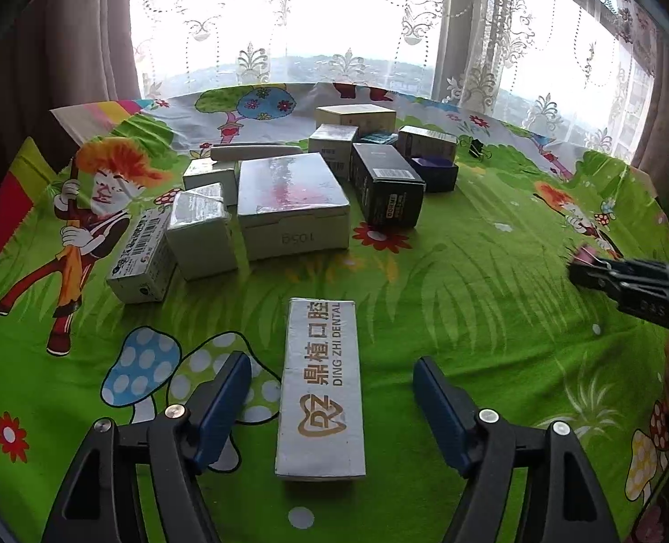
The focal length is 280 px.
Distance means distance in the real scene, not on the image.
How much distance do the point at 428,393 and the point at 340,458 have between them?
0.041 m

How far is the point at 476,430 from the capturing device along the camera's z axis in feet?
0.207

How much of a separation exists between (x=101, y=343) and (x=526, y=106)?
2.600 ft

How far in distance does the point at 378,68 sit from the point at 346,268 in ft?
1.540

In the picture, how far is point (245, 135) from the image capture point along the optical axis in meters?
0.360

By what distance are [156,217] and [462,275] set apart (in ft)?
0.707

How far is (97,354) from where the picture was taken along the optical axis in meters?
0.113

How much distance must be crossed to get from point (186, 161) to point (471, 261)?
0.342m

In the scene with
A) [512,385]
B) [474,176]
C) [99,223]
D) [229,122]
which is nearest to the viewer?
[512,385]

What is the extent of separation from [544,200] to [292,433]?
0.395m

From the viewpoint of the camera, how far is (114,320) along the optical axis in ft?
0.430

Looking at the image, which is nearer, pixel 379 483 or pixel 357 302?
pixel 379 483

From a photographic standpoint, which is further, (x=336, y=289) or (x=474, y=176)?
(x=474, y=176)

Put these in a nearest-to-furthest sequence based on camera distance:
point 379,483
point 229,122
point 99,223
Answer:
point 379,483 < point 99,223 < point 229,122

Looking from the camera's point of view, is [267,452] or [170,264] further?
[170,264]

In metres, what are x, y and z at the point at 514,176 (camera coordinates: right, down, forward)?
(0.270, -0.146, 0.333)

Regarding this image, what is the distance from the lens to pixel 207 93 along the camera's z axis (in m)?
0.393

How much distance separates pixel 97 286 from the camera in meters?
0.149

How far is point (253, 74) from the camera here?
399 mm

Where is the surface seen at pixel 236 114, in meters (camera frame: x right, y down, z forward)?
(-0.162, -0.266, 0.392)

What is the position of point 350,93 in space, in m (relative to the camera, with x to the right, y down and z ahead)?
(0.029, -0.318, 0.420)

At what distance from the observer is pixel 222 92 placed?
0.397 meters

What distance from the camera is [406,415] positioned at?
0.107m
